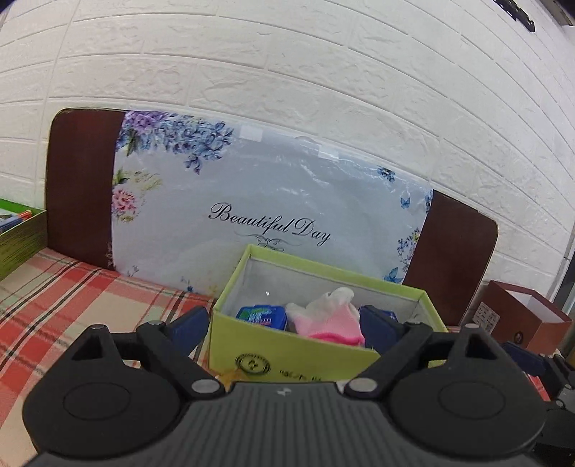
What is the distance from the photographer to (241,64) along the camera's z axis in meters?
0.313

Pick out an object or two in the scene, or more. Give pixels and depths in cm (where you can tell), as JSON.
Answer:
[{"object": "blue pack", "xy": [261, 316], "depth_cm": 28.0}, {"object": "pink cuff", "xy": [329, 316]}, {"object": "open light-green box", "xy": [288, 354], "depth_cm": 23.9}]

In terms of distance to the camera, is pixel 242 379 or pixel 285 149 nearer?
pixel 242 379

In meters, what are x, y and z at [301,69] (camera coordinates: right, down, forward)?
(0.025, -0.247, 0.322)

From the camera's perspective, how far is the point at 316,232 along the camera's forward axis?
38.2cm

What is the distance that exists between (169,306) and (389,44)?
516 millimetres

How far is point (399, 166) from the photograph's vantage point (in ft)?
1.254

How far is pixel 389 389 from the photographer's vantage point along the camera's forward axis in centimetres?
6.0

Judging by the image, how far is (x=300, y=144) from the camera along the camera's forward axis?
1.129 feet

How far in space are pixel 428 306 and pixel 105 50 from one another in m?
0.650

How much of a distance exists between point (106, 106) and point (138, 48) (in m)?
0.105

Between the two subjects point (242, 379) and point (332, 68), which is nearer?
point (242, 379)

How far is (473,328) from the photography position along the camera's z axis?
8.0 centimetres

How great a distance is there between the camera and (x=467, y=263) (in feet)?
1.416

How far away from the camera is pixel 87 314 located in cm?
26.7

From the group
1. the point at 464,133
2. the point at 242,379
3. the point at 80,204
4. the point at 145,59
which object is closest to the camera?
the point at 242,379

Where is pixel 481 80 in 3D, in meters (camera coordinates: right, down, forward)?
(0.374, -0.308, 0.327)

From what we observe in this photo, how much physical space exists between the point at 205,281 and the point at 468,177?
494mm
